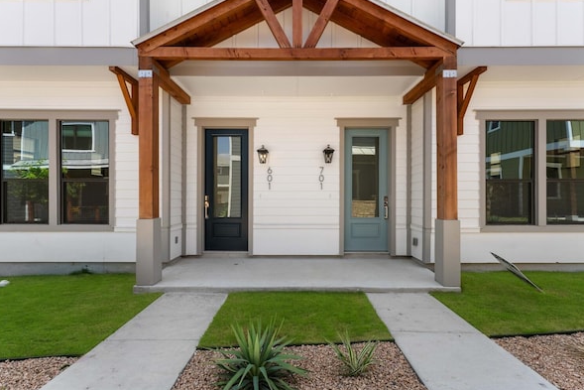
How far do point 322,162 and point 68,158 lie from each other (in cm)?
442

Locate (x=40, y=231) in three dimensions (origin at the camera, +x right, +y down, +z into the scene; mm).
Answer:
(-4167, 606, 5489)

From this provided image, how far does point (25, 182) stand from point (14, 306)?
260 cm

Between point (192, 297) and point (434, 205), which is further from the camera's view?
point (434, 205)

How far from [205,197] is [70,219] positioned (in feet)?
7.36

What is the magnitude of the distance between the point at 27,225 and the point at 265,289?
14.0ft

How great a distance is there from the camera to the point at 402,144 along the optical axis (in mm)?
6219

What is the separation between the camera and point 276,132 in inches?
246

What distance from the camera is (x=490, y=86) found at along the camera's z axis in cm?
551

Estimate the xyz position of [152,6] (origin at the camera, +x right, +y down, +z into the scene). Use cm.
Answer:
(-207, -280, 487)

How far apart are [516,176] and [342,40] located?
3.77 m

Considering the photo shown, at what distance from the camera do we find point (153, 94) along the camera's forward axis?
4.31m

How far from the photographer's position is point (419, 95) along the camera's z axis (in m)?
5.57

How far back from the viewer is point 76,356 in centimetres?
275

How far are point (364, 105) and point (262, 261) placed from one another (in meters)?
3.46

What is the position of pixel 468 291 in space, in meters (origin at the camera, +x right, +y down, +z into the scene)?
(2.36, 1.29, 4.43)

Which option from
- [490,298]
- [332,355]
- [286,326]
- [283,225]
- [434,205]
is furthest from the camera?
[283,225]

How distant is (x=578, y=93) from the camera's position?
551cm

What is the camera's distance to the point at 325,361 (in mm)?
2619

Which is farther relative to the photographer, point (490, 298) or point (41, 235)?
point (41, 235)

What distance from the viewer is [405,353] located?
2.78m

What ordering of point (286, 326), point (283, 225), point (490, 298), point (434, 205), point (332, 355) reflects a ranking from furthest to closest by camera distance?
point (283, 225)
point (434, 205)
point (490, 298)
point (286, 326)
point (332, 355)
